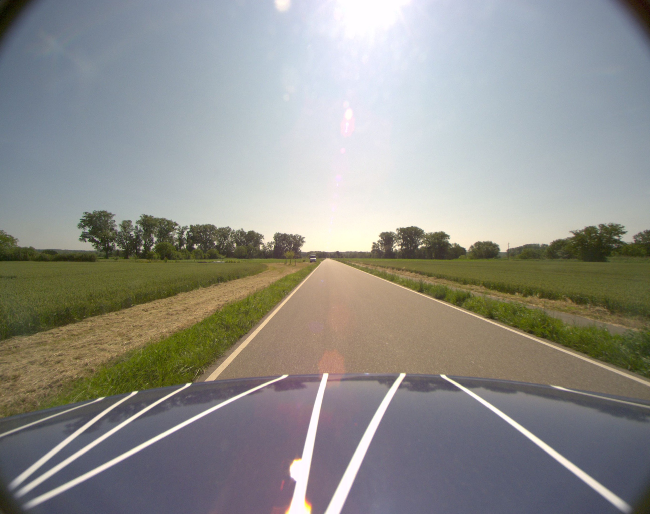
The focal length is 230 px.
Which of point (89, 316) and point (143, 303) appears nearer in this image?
point (89, 316)

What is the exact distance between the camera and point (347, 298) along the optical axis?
9.19 m

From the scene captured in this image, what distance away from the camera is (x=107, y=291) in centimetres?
1042

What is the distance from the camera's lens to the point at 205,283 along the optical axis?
50.1 feet

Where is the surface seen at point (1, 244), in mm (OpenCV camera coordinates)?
(-107788, -4985, 75737)

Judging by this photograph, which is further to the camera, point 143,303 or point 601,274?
point 601,274

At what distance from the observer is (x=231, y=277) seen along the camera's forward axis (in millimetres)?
19729

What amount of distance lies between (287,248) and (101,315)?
2369 inches

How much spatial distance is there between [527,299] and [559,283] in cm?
545

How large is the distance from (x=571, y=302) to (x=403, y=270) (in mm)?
20367

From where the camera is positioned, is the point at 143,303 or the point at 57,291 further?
the point at 57,291

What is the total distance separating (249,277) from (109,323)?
50.8 feet

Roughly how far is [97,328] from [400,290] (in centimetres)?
1190

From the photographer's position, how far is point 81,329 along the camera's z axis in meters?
6.91

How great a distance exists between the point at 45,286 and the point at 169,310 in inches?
442

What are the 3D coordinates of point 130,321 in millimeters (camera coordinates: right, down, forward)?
(-6695, 2109, 7799)

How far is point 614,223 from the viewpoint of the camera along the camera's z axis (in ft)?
243

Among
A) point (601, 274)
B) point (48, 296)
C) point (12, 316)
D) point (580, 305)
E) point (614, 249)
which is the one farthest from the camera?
point (614, 249)

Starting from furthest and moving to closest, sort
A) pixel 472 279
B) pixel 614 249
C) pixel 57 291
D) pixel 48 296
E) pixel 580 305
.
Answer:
pixel 614 249, pixel 472 279, pixel 57 291, pixel 48 296, pixel 580 305

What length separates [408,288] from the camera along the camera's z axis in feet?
40.4

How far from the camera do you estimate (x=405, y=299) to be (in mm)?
9156

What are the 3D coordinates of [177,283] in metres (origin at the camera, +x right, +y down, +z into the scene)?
(-8.81, 1.43, 13.48)

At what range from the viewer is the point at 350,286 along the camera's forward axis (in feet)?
42.4
